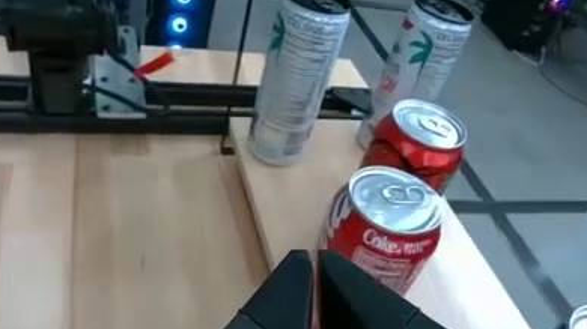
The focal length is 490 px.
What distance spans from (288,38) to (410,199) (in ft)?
0.58

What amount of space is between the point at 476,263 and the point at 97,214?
340 millimetres

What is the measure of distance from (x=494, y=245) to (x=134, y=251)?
167.7 cm

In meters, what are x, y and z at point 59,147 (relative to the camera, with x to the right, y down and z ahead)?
(-0.232, -0.016, 0.477)

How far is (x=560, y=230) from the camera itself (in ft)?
6.50

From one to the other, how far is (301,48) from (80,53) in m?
0.21

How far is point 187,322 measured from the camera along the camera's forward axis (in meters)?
0.37

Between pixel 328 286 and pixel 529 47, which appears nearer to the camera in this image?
pixel 328 286

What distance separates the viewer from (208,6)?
1.91 metres

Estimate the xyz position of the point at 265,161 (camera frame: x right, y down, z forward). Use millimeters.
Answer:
(-27, -3, 465)

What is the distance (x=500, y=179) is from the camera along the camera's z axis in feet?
7.07

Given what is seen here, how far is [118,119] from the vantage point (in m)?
0.50

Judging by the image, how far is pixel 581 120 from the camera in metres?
2.78

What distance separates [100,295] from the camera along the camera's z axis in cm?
36.9

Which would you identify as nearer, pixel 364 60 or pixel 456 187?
pixel 456 187

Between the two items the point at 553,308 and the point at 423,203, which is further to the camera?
the point at 553,308

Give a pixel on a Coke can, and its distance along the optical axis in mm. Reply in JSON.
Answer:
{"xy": [387, 230], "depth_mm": 259}

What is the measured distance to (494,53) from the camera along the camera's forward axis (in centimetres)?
322.2
